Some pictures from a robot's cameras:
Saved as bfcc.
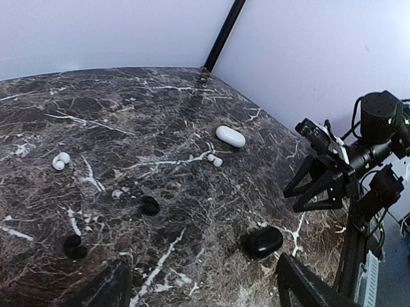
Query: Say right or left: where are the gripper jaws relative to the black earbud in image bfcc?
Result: Right.
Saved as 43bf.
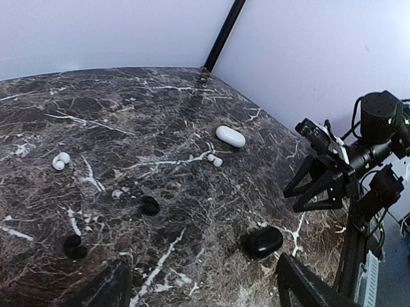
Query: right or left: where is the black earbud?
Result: Left.
